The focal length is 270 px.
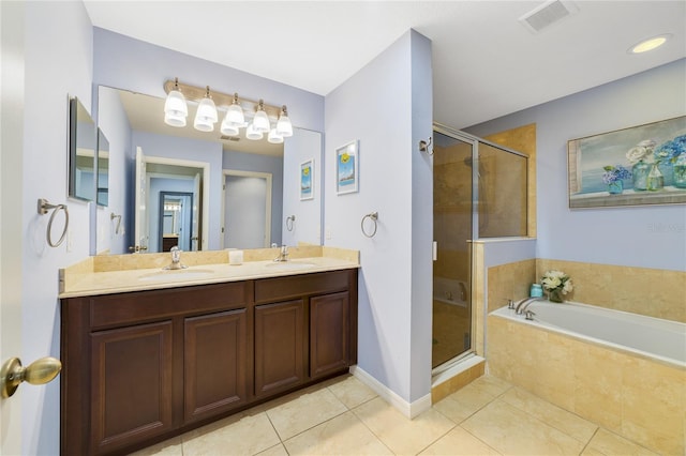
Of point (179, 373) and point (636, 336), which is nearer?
point (179, 373)

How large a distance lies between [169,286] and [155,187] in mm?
923

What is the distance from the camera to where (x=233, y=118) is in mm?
2021

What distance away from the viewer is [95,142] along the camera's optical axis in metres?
1.61

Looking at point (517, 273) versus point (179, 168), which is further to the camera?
point (517, 273)

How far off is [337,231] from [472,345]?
1524 millimetres

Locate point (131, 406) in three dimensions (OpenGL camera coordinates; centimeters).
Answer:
(-106, -89, -137)

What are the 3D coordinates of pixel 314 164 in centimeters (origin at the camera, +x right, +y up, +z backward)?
(-26, 59, -254)

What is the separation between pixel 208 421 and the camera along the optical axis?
5.34 feet

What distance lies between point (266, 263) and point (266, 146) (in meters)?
1.01

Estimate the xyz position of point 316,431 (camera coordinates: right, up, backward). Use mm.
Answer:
(-153, -1193, -1595)

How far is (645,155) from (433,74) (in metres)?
1.84

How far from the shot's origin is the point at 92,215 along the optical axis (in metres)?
1.63

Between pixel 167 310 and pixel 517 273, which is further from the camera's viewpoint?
pixel 517 273

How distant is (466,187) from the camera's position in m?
2.42

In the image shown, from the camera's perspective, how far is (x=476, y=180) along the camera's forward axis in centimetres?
249

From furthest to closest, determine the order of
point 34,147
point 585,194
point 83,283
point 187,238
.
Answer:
point 585,194
point 187,238
point 83,283
point 34,147

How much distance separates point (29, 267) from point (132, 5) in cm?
151

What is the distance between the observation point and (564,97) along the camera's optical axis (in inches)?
105

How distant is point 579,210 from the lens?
8.57 ft

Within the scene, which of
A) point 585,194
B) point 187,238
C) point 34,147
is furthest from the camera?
point 585,194

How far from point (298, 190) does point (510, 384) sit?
234 cm

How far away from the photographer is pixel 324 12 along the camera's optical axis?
5.21 feet
